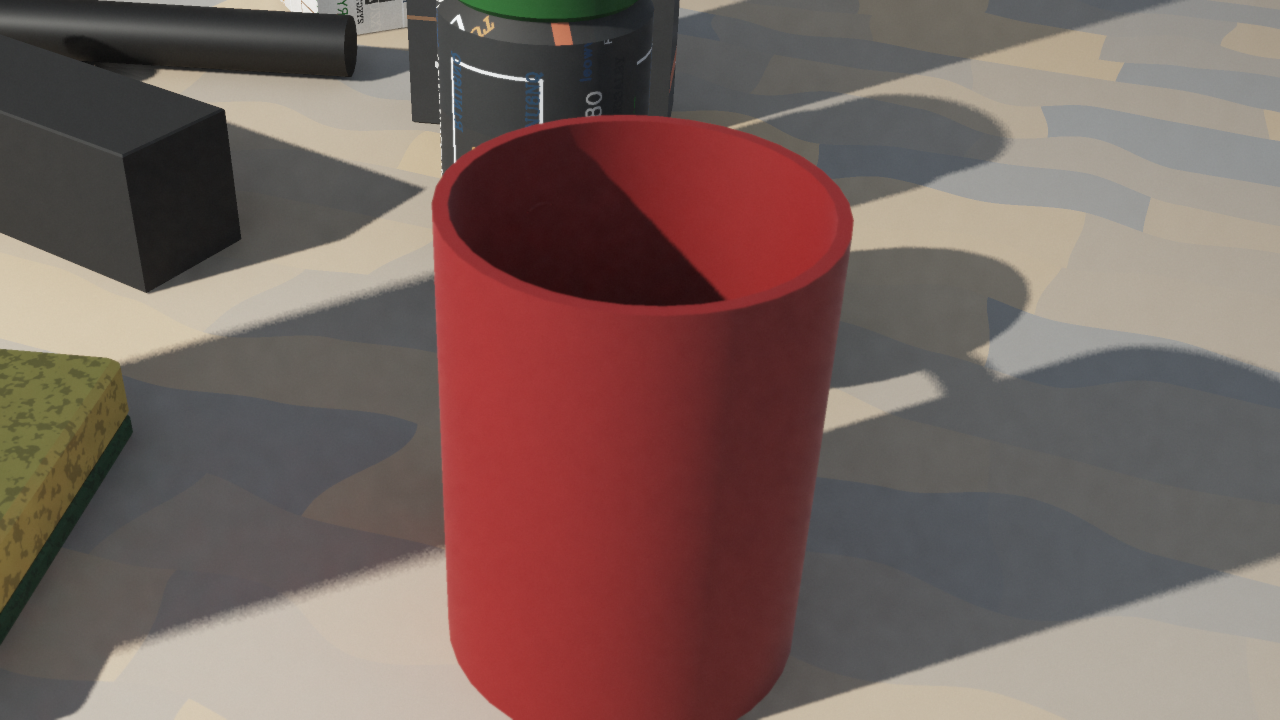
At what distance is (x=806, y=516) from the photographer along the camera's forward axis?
0.298 metres

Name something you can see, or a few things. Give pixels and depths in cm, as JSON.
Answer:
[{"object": "mug", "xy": [631, 416], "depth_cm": 25.2}]

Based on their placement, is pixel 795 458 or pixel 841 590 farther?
pixel 841 590

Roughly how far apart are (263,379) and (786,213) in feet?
0.588

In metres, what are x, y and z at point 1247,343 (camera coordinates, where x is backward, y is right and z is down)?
(-0.447, 0.191, -0.005)

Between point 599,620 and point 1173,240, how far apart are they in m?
0.310

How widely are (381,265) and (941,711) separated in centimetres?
23.8

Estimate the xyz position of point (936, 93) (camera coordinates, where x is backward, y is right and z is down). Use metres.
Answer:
(-0.600, 0.125, -0.113)

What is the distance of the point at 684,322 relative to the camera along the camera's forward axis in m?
0.242

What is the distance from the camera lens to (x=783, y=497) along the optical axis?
280 mm

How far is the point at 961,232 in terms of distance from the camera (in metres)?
0.499

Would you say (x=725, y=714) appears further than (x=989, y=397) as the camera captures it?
No

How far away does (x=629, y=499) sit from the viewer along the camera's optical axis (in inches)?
10.35

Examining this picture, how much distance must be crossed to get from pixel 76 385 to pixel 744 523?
0.185 metres

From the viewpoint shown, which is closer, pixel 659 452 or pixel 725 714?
pixel 659 452

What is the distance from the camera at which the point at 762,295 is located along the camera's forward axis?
247 millimetres

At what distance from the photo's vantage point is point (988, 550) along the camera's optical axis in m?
0.360

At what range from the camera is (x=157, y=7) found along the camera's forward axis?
57.2 centimetres
